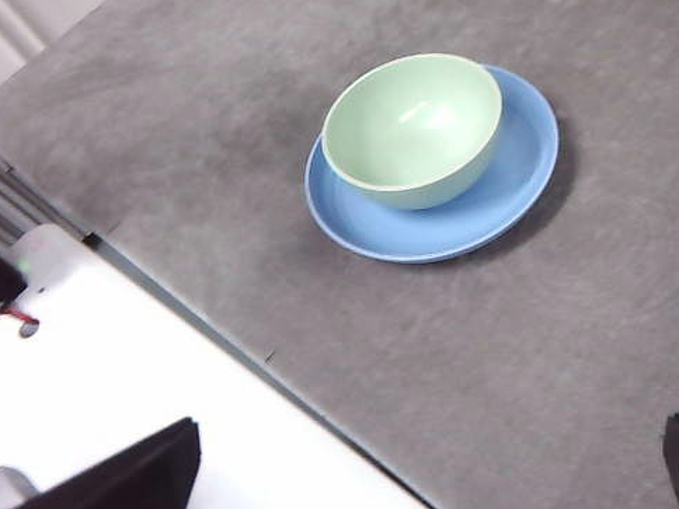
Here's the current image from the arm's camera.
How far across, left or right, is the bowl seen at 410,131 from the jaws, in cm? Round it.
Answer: Left 2 centimeters
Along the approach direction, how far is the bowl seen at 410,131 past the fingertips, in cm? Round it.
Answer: About 43 centimeters
